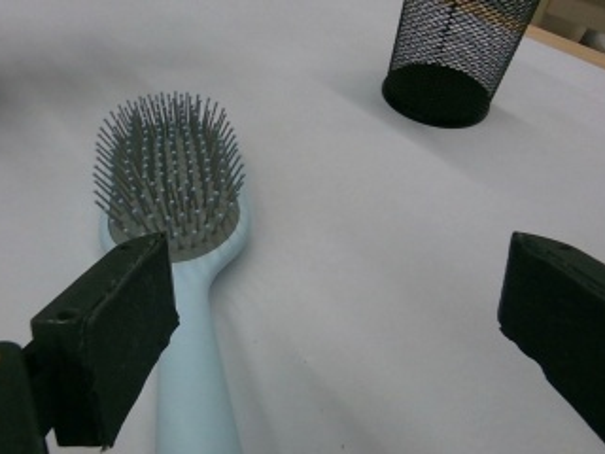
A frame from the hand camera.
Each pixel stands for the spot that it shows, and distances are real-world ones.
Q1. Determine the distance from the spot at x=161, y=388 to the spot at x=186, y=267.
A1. About 5.3 centimeters

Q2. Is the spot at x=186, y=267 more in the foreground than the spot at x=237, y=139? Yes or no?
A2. Yes

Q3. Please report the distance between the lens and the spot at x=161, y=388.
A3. About 15.1 centimeters

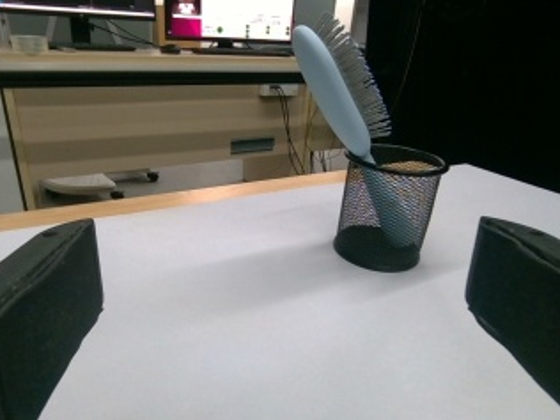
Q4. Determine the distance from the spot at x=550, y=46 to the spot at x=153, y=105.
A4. About 129.1 centimeters

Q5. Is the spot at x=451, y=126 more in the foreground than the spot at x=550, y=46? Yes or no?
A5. No

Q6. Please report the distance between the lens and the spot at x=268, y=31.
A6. About 182.8 centimeters

